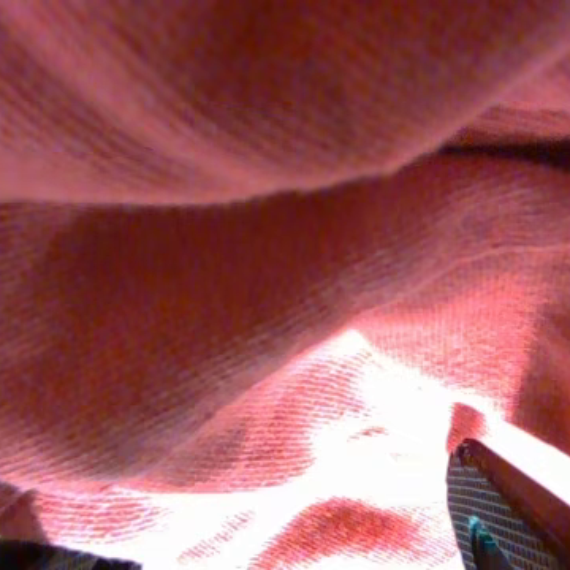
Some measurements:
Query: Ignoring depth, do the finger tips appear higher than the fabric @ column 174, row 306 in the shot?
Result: no
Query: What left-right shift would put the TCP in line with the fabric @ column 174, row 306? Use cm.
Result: 1.4 centimetres to the left
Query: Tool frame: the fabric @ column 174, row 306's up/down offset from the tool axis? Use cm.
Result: 4.3 centimetres up
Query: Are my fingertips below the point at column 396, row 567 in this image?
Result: no
